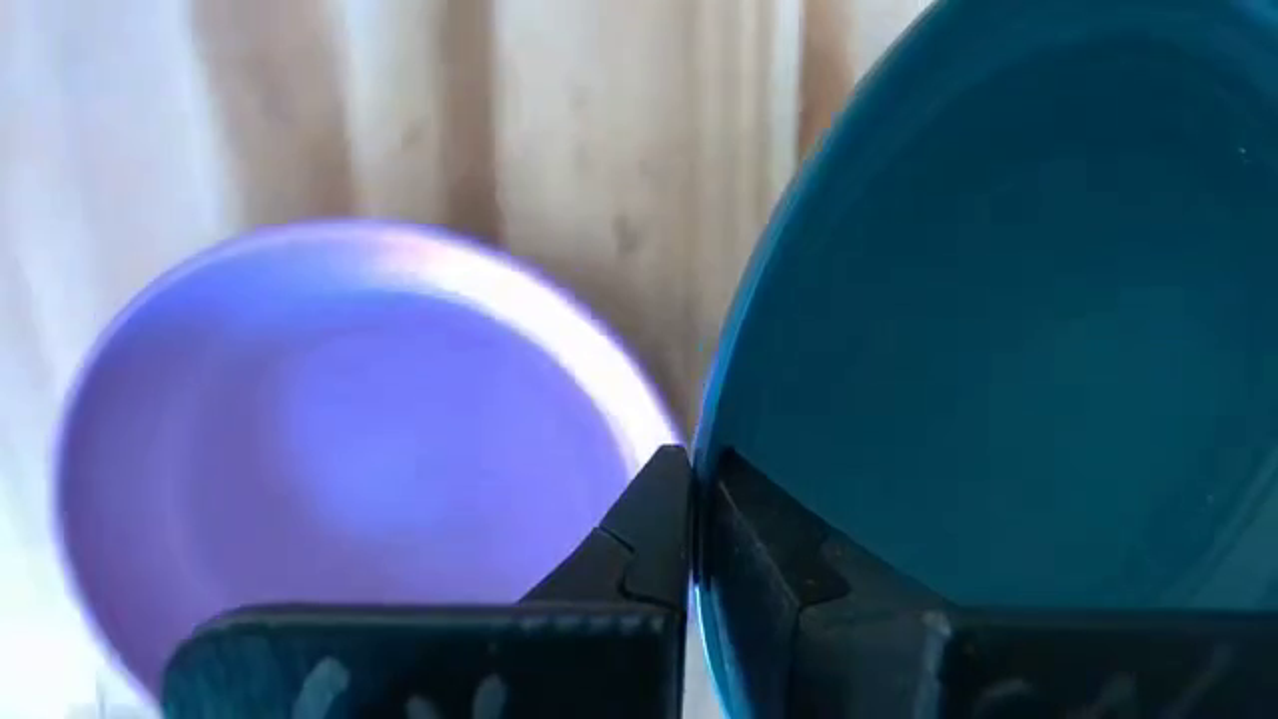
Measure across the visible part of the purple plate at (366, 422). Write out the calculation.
True span ≈ 17.6 cm
Edges: (57, 497), (625, 355)
Span in pixels = √((625 − 57)² + (497 − 355)²) = 585 px
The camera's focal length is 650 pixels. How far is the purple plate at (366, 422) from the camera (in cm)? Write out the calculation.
Depth = focal length × true span ÷ span in pixels = 650 × 17.6 ÷ 585 = 19.6 cm
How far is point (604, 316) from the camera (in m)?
0.207
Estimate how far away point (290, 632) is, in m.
0.034
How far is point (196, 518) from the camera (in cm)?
21.3
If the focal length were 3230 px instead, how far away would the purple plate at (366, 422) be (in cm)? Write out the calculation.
Depth = focal length × true span ÷ span in pixels = 3230 × 17.6 ÷ 585 = 97.2 cm
